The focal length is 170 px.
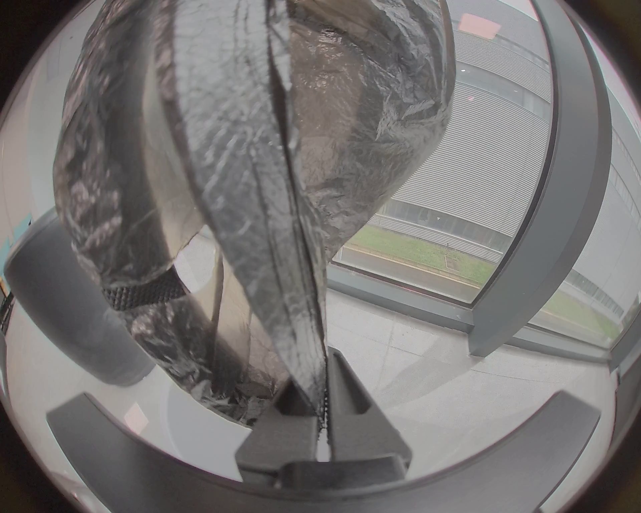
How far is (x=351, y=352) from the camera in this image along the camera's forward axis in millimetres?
418

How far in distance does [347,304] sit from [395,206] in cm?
33.0

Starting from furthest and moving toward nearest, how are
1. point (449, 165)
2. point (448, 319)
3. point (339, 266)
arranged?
point (339, 266)
point (448, 319)
point (449, 165)

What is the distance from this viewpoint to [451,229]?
399mm

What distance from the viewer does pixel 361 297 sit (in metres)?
0.552

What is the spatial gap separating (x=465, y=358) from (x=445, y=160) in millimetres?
545

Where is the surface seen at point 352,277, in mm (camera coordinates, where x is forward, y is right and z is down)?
(580, 109, 67)

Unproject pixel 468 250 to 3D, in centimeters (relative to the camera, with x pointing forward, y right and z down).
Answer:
(40.2, 42.1, -1.8)

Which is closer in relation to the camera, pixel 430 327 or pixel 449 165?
pixel 449 165

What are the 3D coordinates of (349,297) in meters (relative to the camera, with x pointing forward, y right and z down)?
(0.567, 0.095, 0.133)

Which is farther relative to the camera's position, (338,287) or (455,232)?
(338,287)

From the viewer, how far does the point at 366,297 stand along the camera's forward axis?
543mm

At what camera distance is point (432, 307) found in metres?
0.474

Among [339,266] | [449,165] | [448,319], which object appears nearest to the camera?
[449,165]

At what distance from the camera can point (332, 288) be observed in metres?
0.592

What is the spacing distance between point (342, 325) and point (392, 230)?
311mm

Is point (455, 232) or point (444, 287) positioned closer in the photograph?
point (455, 232)

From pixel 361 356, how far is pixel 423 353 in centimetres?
18.1

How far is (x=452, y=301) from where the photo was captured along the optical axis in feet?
1.589

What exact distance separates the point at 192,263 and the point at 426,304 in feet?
3.087

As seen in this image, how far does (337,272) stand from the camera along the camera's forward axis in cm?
59.8

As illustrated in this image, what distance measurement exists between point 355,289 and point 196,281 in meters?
0.613

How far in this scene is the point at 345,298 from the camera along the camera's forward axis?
22.22 inches
